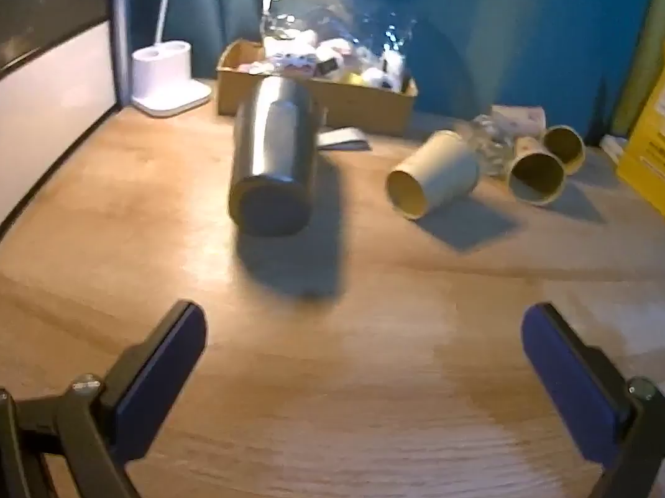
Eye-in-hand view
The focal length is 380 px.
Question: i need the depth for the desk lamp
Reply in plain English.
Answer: The desk lamp sits about 0.450 meters away.

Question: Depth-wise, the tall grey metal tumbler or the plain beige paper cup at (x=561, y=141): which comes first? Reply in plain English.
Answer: The tall grey metal tumbler, it seems.

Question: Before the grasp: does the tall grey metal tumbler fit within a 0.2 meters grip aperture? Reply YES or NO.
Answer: YES.

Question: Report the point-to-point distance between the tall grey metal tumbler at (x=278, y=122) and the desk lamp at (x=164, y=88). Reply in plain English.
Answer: Close to 0.249 meters.

